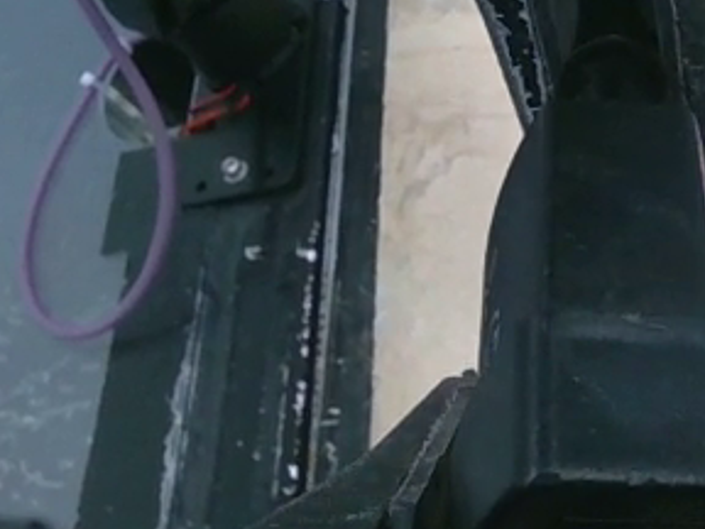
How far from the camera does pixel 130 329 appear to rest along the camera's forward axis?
0.589m

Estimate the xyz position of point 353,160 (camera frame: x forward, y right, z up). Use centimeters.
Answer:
(58.1, 0.2, 5.6)

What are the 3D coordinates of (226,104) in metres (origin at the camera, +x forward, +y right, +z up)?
(0.621, -0.067, 0.090)

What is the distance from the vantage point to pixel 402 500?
0.096 m

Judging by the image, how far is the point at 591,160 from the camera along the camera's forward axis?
0.103 m

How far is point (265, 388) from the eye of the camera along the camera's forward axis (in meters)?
0.539

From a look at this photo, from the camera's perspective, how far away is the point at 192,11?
562 mm

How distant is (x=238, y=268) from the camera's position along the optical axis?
22.77 inches

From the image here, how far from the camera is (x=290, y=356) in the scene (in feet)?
1.772

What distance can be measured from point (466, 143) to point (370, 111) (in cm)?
6.6

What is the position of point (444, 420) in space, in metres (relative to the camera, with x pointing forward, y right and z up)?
(0.118, 0.010, -0.017)

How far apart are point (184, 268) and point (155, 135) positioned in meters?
0.070

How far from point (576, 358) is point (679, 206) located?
2.2 cm

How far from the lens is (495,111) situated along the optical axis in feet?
1.807

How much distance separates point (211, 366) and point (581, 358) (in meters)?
0.480

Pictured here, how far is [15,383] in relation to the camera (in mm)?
610

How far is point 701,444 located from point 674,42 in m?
0.060
